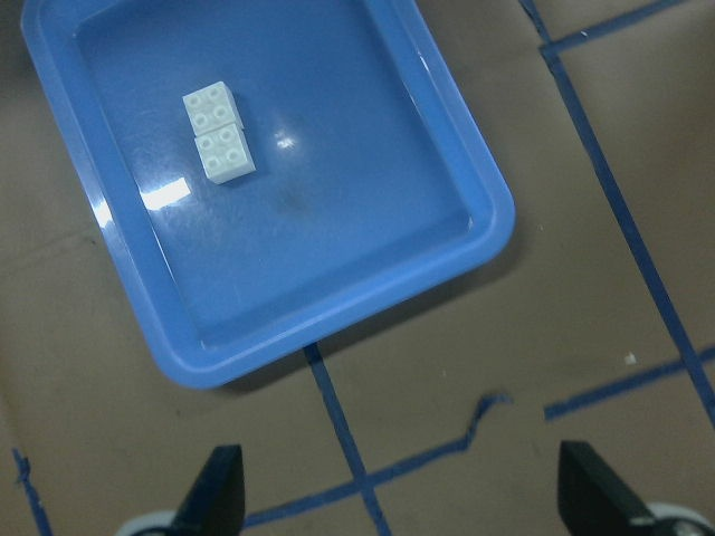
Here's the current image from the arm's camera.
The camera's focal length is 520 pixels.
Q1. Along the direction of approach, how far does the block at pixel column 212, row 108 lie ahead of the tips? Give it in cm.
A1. around 23.4 cm

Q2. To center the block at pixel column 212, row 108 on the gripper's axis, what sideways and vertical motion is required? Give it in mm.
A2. 119 mm left; 148 mm up

